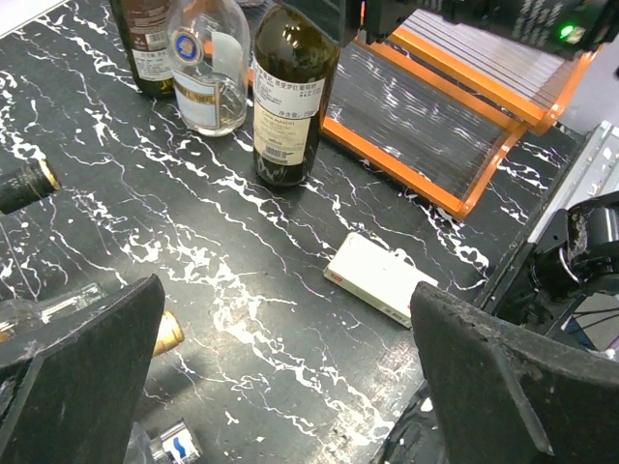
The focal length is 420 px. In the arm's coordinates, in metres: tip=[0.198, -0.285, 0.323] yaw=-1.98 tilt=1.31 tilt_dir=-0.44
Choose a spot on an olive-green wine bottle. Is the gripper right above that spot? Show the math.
Olive-green wine bottle: at (139, 33)
Spot straight below the gripper: (248, 379)
Error right in the image ~ -0.140 m
Error up in the image ~ 0.347 m
Image right, in the arm's axes = (cos(yaw), sin(yaw)) = (cos(-1.98), sin(-1.98)) = (-0.398, -0.917)
Image up, in the arm's axes = (-sin(yaw), cos(yaw)) = (0.917, -0.398)
Move = error right * image right + error up * image up = -0.140 * (-0.398, -0.917) + 0.347 * (0.917, -0.398) = (0.374, -0.010) m
New position = tip + move = (0.198, -0.285) + (0.374, -0.010) = (0.572, -0.295) m
Distance to move = sqrt(0.374**2 + (-0.010)**2) = 0.374 m
Lined up (within 0.02 m)? 0.374 >= 0.02, so no
